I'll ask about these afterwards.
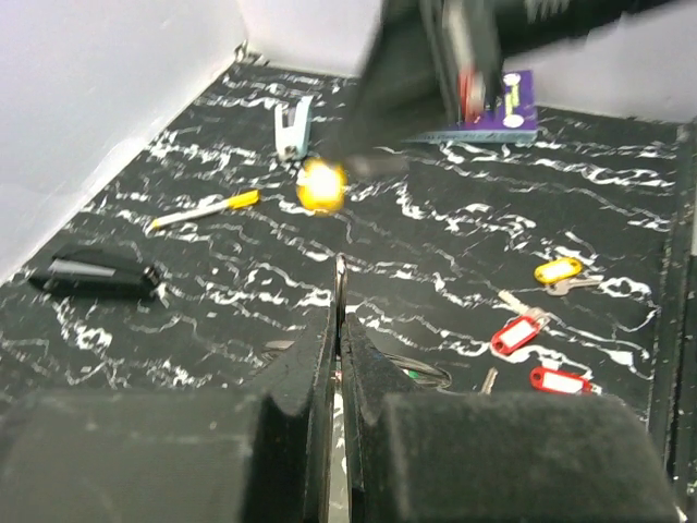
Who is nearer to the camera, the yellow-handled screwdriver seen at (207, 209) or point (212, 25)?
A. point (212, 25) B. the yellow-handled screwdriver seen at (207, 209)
B. the yellow-handled screwdriver seen at (207, 209)
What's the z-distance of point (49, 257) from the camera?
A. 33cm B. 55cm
B. 55cm
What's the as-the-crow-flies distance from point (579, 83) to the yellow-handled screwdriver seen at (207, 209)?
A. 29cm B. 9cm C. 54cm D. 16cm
C. 54cm
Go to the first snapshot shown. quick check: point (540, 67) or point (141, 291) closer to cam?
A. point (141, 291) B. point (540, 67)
A. point (141, 291)
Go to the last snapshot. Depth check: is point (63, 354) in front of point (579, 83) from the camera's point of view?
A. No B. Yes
B. Yes
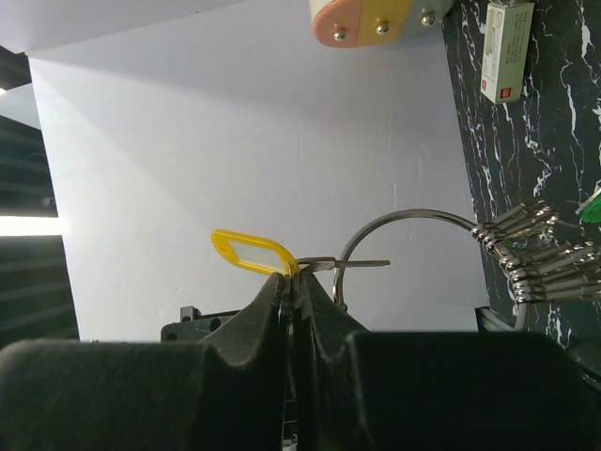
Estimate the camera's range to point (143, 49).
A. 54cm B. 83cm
B. 83cm
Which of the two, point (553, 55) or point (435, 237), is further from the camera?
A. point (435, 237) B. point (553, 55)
A. point (435, 237)
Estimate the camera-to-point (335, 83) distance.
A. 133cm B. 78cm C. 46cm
B. 78cm
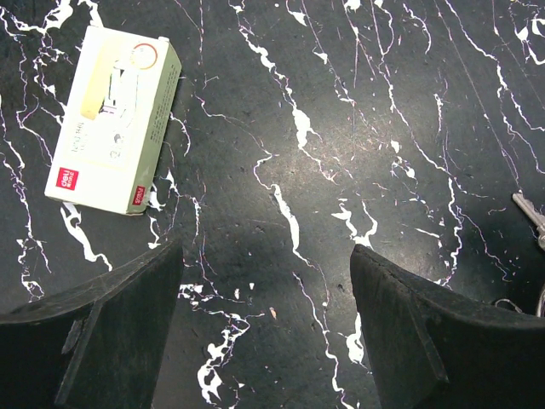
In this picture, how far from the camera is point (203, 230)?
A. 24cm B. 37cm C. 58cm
A. 24cm
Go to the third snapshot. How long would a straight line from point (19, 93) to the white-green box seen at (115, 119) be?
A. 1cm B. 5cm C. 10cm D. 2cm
C. 10cm
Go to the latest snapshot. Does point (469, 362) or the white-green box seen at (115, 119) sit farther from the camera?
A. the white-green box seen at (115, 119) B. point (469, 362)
A. the white-green box seen at (115, 119)
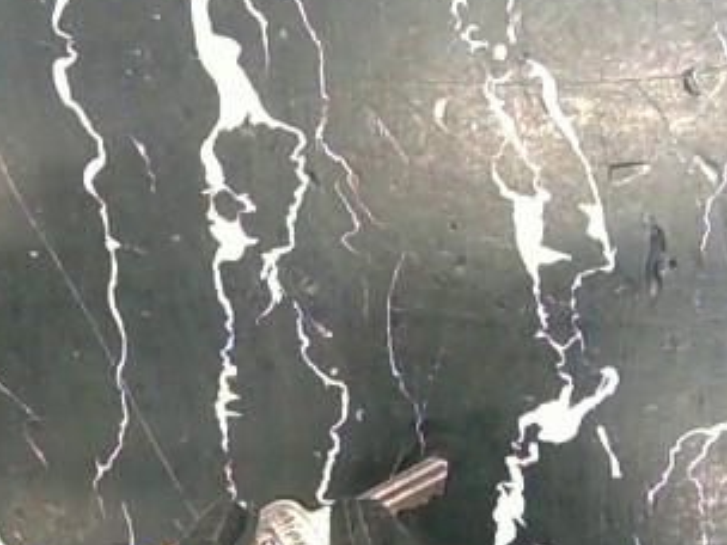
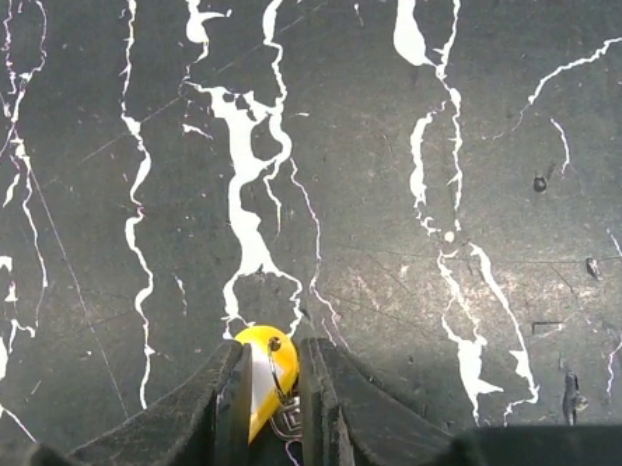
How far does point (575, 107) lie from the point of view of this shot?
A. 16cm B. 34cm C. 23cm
A. 16cm
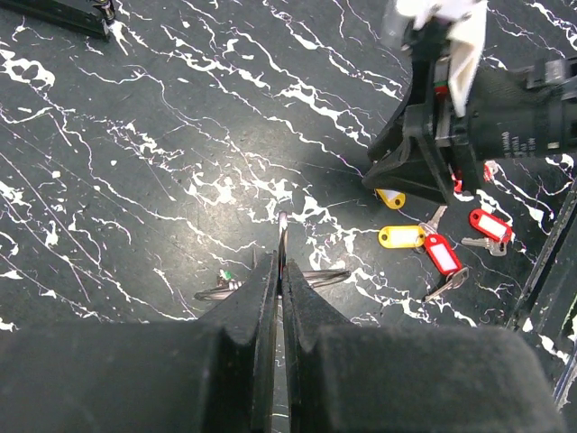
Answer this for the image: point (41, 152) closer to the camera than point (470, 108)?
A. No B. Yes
A. No
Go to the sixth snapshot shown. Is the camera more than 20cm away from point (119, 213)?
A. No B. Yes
B. Yes
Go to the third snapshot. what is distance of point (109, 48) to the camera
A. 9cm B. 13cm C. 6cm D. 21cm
D. 21cm
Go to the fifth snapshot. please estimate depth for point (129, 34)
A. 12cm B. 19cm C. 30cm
B. 19cm
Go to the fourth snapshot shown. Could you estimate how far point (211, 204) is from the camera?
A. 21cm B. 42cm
A. 21cm
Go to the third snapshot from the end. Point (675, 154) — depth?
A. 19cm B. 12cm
A. 19cm
